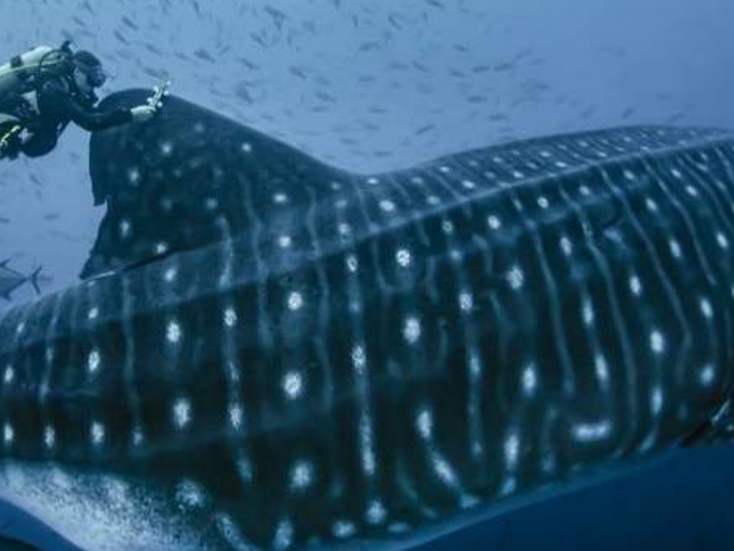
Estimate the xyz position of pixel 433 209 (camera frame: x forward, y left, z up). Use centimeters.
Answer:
(341, -30, 30)

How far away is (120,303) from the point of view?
10.5 ft

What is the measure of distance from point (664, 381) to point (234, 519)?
2063 mm

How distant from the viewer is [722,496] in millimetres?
15009

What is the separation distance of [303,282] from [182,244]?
2.18ft

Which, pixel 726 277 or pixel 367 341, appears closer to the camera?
pixel 367 341

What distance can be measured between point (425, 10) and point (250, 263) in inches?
1367

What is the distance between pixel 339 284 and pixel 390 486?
92cm

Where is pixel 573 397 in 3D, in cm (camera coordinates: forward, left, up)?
(338, -91, -54)

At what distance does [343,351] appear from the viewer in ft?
10.4

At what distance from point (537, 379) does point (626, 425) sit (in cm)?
51

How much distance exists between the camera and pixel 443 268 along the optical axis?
10.8 feet

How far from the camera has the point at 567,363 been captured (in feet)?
11.1

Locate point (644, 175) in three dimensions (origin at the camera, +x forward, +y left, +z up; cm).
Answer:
(385, -139, 51)

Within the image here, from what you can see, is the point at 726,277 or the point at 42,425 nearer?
the point at 42,425

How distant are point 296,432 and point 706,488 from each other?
14058mm

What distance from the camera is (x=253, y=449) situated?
3.15m

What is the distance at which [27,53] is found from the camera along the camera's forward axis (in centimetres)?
541

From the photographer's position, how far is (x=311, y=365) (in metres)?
3.14

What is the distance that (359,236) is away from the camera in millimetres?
3295
